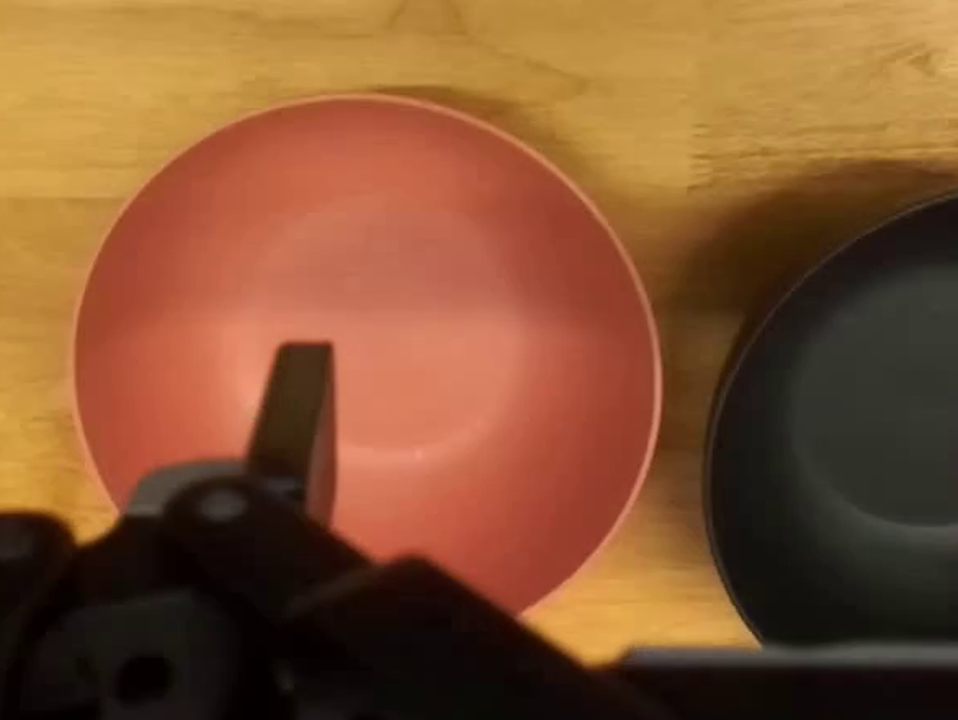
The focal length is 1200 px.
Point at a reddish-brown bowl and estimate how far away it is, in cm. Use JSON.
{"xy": [355, 225], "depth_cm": 40.0}
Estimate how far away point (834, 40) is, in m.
0.373
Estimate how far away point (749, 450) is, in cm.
38.5
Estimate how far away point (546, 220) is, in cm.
37.2
